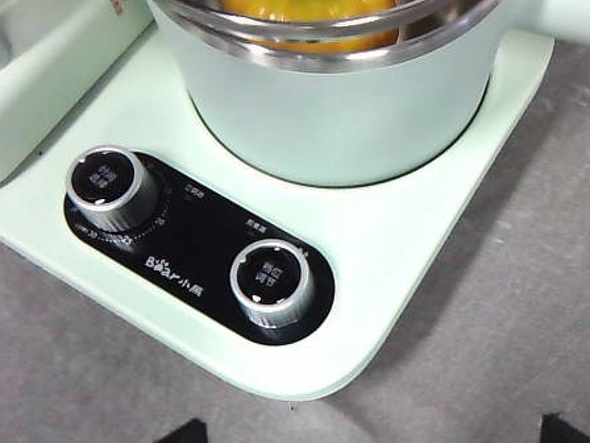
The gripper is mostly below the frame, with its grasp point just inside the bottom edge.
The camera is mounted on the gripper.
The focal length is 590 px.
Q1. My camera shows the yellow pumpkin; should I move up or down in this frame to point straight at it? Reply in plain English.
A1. Up, toward the yellow pumpkin.

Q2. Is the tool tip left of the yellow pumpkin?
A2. No

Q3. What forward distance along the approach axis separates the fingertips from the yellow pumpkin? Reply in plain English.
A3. That'd be 0.179 metres.

